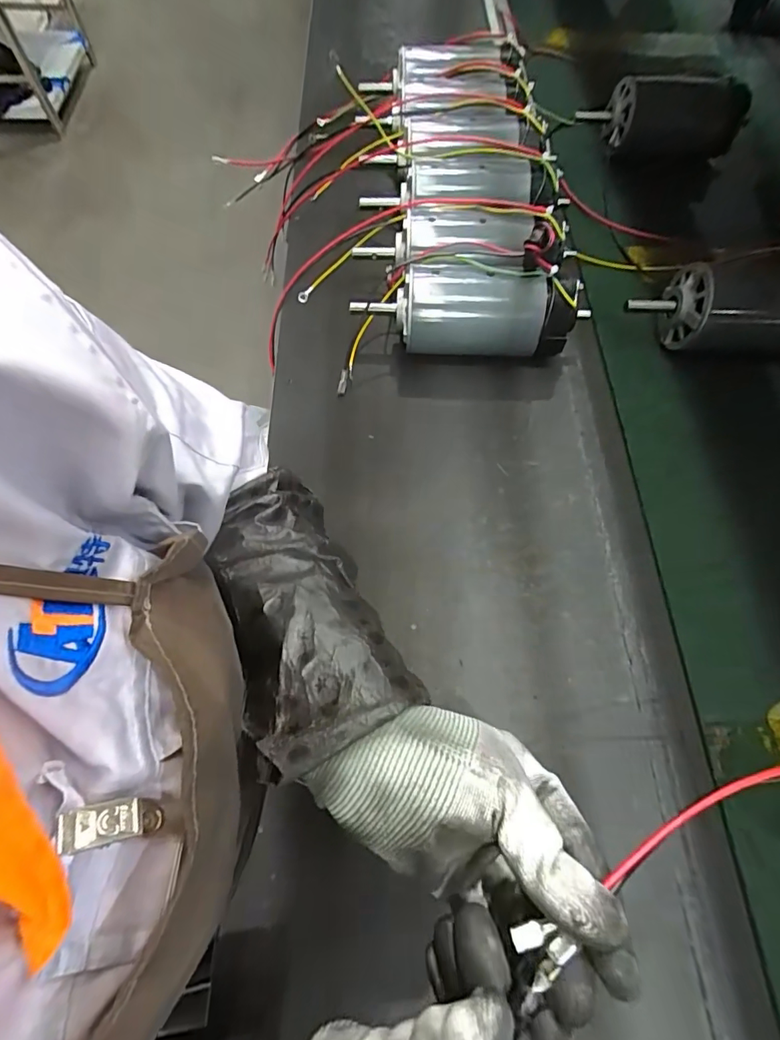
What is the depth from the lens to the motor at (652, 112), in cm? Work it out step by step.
Edge pixels: (574, 117), (746, 117)
Physical span parallel to the image plane ≈ 23.1 cm
Span in the image = 746 - 574 = 172 px
Focal length ≈ 470 px
Distance = focal length × physical span / span in the image = 470 × 23.1 / 172 = 63.1 cm
